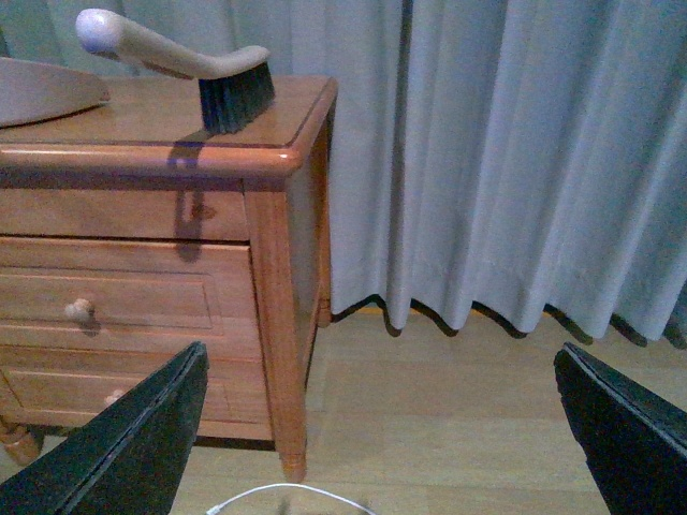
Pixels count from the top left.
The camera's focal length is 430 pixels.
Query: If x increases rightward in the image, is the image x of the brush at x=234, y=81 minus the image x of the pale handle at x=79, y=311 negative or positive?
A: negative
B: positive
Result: B: positive
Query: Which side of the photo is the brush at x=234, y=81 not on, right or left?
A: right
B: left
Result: A: right
